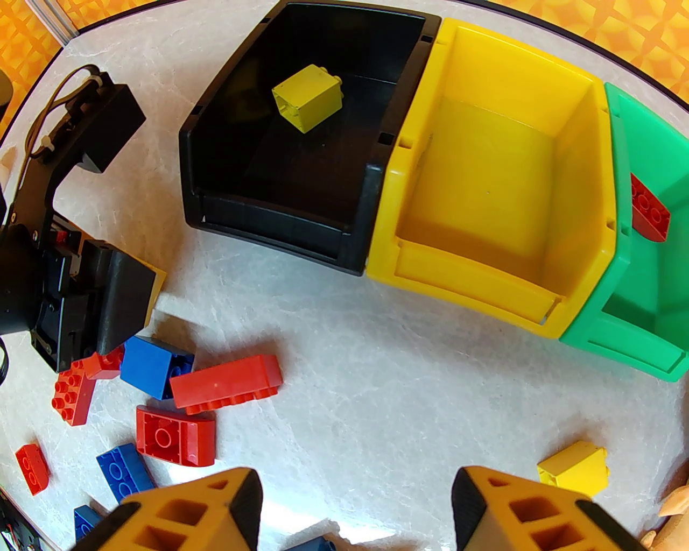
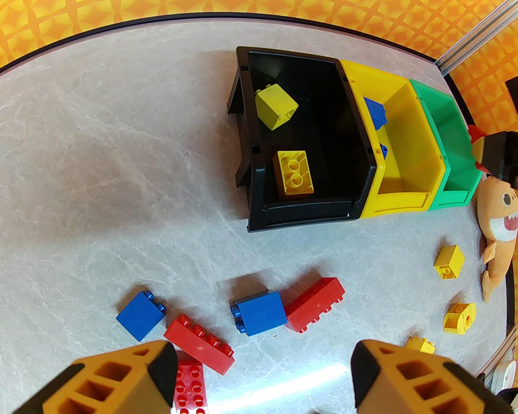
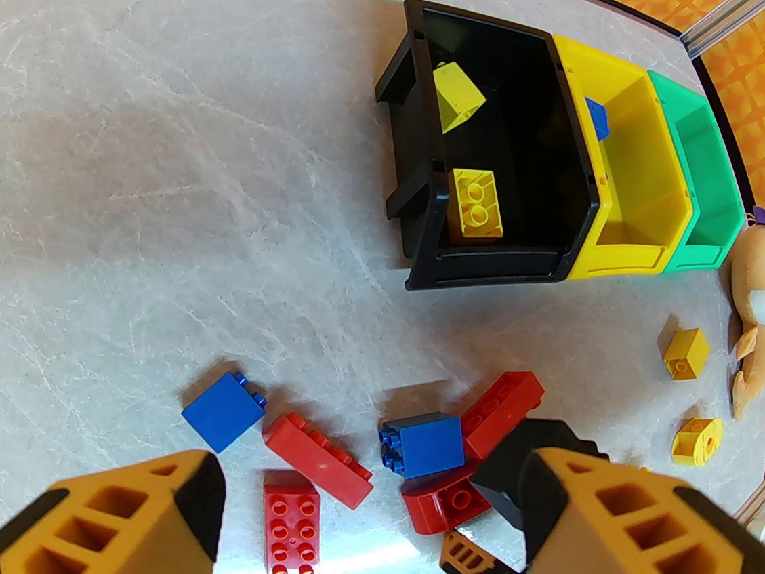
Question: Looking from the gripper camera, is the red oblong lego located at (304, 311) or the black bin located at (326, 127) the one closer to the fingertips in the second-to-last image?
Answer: The red oblong lego

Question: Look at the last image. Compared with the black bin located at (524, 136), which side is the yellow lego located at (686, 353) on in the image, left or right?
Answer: Right

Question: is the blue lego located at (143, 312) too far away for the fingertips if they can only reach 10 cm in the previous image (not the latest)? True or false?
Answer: True

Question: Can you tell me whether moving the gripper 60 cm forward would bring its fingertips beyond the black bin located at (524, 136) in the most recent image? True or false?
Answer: True

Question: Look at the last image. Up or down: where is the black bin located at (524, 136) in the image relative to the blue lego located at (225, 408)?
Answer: Up

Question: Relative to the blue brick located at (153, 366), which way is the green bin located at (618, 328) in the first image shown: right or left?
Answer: Right

